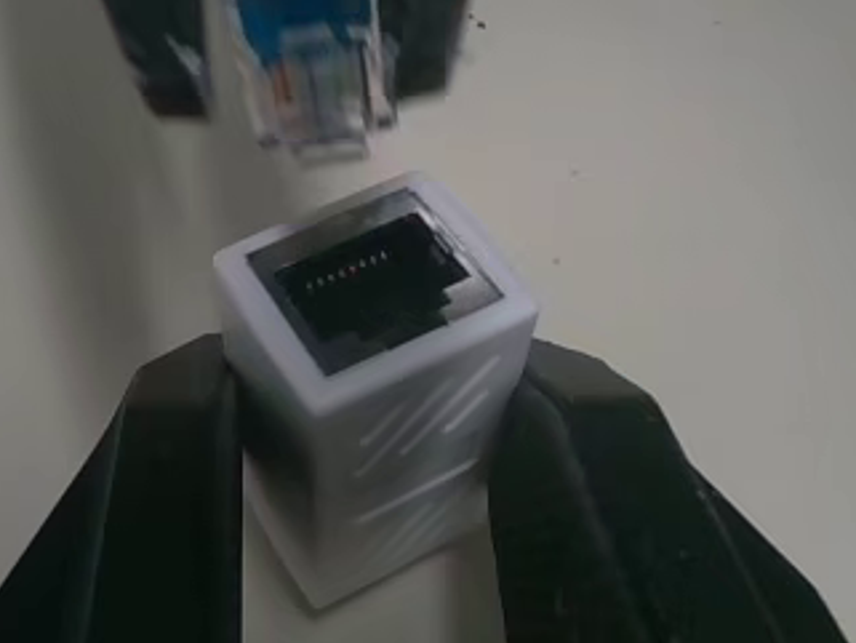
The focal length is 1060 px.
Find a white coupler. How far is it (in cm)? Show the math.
Pixel: (369, 361)
Edges: (268, 432), (535, 304)
Size in the image = √((535 − 268)² + (432 − 304)²) = 296 px
True size ≈ 2.3 cm
Distance from the camera = focal length × true size ÷ size in the image = 1060 × 2.3 ÷ 296 = 8.2 cm
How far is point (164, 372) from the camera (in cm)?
8.8
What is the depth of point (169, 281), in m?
0.115
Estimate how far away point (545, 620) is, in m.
0.077
